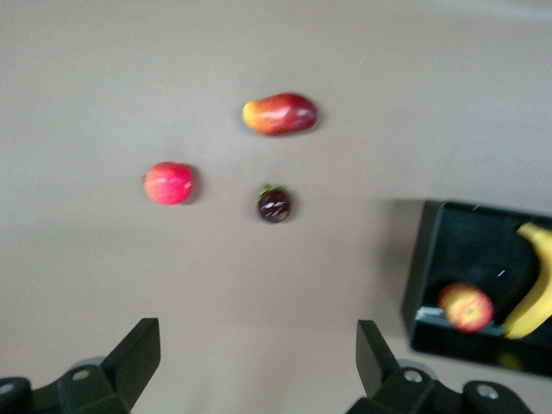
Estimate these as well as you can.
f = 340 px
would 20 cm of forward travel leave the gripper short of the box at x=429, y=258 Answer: yes
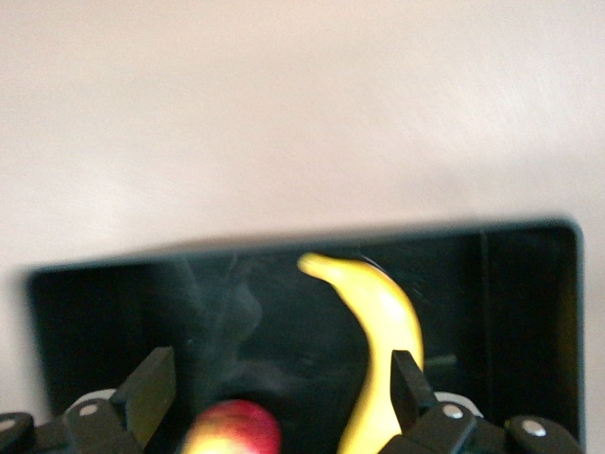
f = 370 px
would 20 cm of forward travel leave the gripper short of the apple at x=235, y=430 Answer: no
